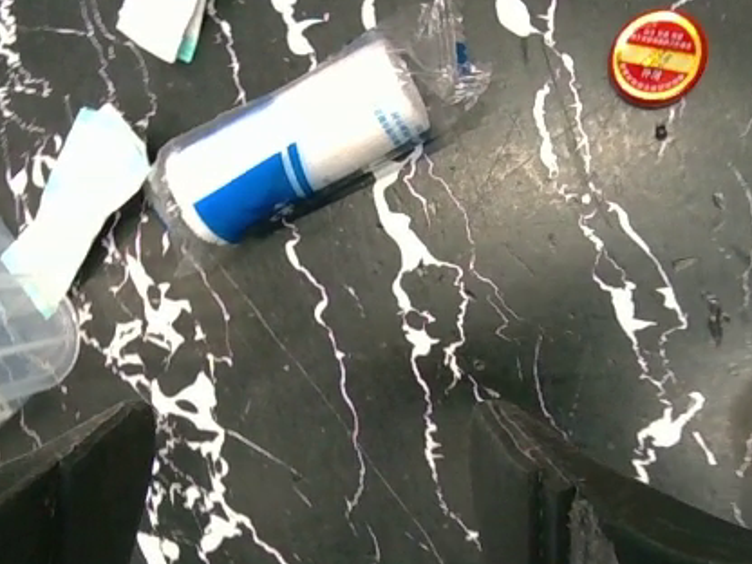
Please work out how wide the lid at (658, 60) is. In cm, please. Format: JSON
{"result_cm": 2.5}

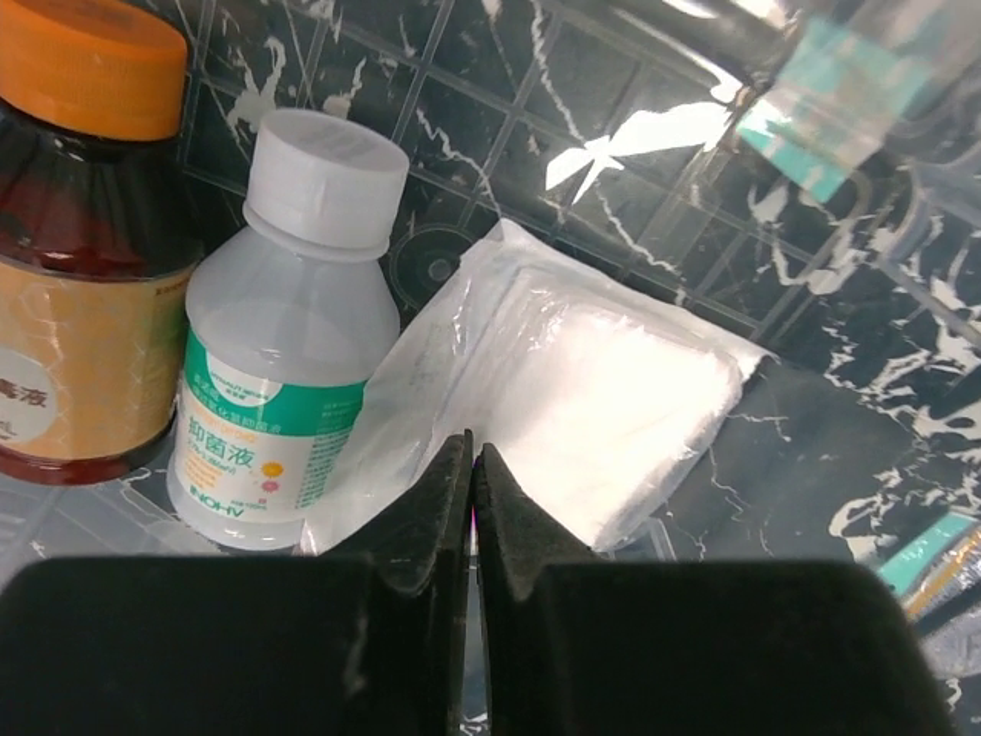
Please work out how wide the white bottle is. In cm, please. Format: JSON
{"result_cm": 4.1}

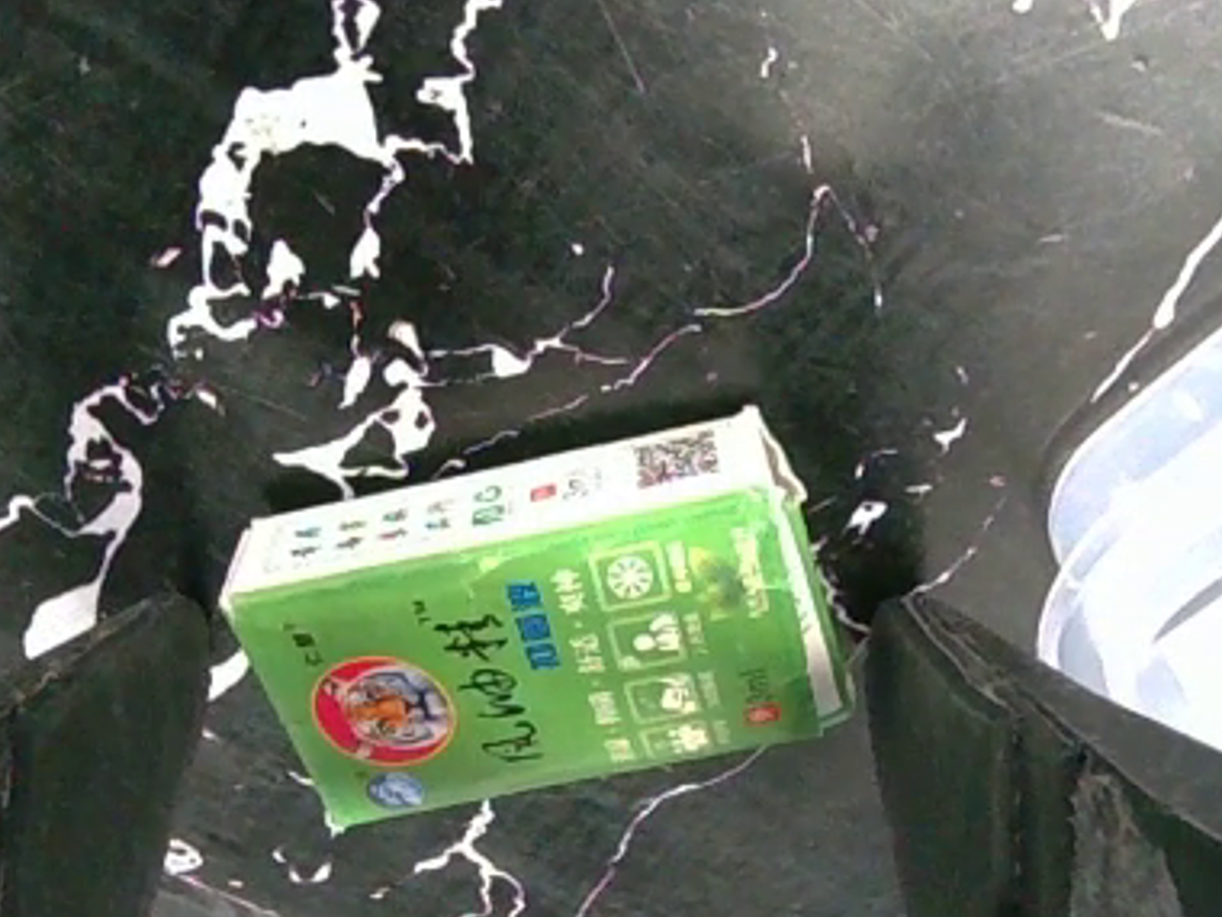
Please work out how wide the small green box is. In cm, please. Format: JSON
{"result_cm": 3.5}

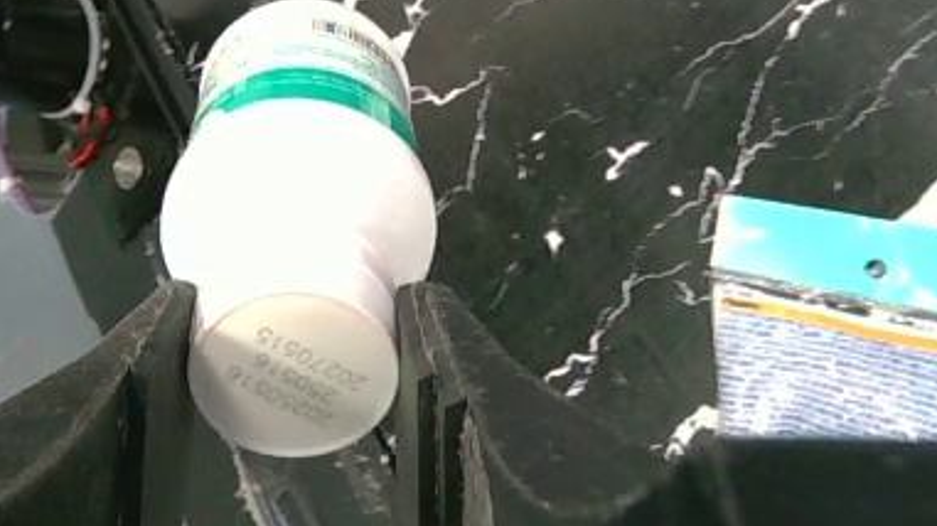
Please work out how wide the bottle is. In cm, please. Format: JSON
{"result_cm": 4.3}

